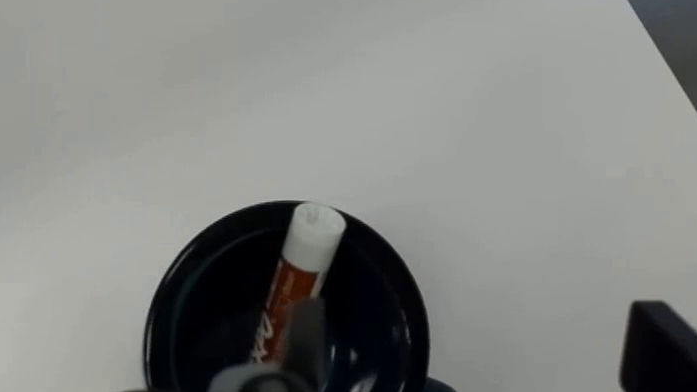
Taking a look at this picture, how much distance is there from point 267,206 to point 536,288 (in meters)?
0.190

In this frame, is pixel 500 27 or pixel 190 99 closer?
pixel 190 99

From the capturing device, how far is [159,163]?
34.5 cm

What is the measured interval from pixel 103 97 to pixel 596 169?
27.3 centimetres

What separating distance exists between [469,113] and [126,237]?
0.196 metres

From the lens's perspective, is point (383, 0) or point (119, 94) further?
point (383, 0)

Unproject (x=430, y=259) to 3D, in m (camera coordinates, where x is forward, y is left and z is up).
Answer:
(0.380, -0.042, -0.033)

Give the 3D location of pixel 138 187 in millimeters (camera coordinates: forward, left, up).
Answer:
(339, 97, 4)

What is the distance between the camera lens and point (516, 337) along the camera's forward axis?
0.385m

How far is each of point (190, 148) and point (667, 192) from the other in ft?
0.922

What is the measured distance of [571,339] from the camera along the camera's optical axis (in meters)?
0.396

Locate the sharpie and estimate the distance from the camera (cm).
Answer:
(299, 275), 25.9 cm

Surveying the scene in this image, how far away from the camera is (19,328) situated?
307mm

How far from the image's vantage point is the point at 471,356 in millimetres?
374

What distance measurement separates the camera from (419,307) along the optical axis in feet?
0.882

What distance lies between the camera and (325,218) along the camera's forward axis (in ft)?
0.845

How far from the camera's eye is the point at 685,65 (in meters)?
1.282

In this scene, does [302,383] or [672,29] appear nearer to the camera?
[302,383]
